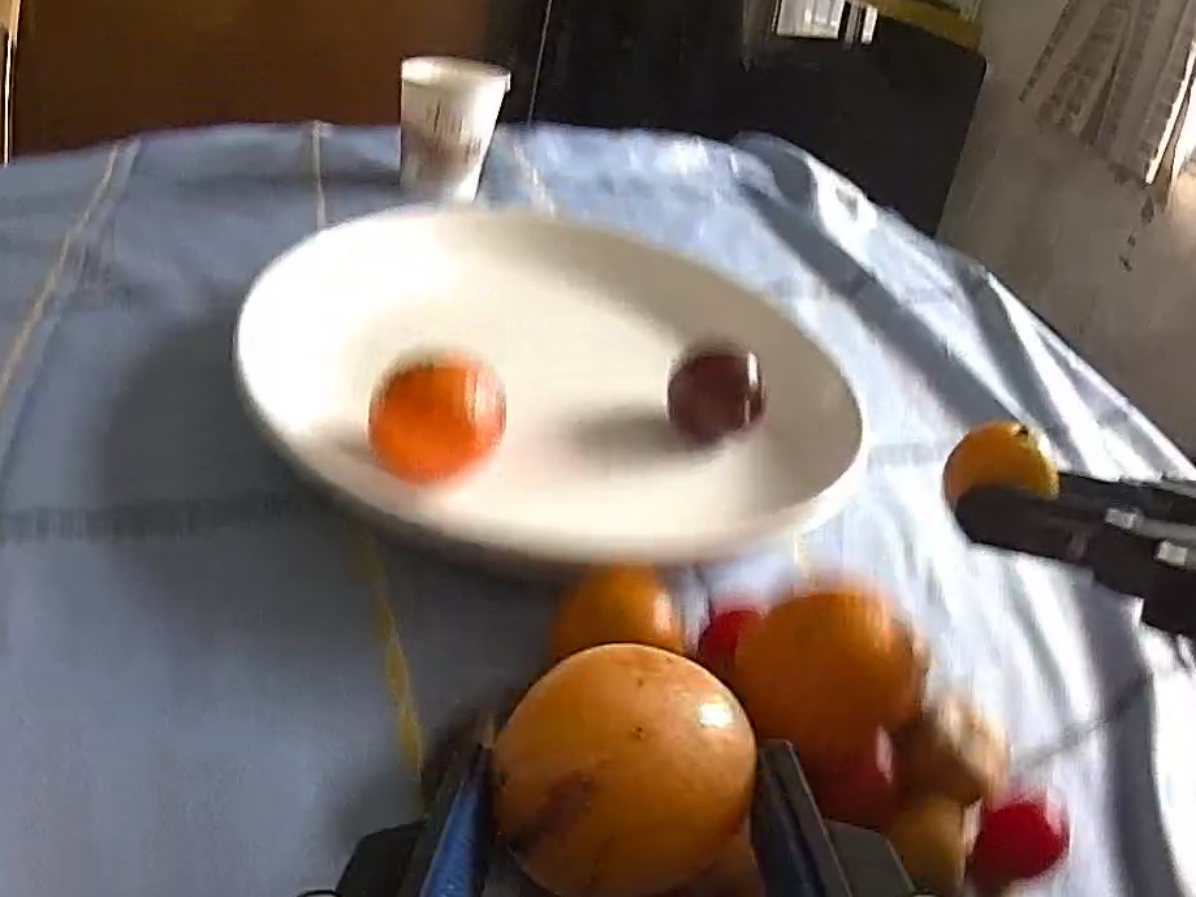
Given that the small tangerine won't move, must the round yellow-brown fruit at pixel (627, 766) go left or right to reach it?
Left.
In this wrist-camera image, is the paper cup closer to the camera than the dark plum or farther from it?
Farther.
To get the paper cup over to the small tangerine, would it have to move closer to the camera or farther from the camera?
Closer.
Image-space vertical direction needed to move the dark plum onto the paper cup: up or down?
Up.
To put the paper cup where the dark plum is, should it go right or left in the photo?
Right.
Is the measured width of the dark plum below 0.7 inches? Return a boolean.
False
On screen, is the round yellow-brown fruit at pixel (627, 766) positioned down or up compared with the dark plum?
Down.
